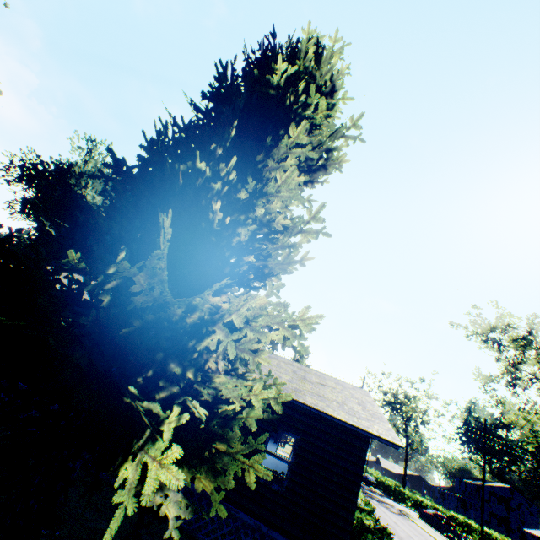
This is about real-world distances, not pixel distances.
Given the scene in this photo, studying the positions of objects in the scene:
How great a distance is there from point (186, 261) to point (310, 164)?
7.62 meters

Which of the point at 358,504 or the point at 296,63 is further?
the point at 358,504

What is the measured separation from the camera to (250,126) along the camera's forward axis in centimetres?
892

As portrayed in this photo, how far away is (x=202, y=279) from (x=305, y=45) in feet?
35.5

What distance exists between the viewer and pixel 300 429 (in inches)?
357

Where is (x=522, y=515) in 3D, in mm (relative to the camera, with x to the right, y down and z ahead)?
(50336, 48823, 53781)

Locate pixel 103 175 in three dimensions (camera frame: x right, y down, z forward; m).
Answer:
(-5.36, -3.02, 8.68)

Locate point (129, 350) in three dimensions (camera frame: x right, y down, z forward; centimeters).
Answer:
(-308, 177, 592)

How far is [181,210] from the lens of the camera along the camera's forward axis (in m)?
6.59

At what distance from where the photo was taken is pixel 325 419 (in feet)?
30.0

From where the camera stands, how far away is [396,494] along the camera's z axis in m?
48.0

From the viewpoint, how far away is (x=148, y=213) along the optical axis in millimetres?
6859

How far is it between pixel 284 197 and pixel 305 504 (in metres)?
9.16

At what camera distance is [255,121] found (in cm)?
894

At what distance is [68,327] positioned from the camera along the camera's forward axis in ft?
20.2

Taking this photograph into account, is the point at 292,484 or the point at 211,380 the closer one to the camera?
the point at 211,380

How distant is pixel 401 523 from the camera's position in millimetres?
27219

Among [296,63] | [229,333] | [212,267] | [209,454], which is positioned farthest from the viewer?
[296,63]

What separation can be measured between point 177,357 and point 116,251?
3929 millimetres

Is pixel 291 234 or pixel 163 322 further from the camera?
pixel 291 234

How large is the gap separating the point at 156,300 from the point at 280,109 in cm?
752

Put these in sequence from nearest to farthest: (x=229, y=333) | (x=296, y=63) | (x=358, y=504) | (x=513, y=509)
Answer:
(x=229, y=333) → (x=296, y=63) → (x=358, y=504) → (x=513, y=509)

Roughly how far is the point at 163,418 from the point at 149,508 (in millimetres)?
2548
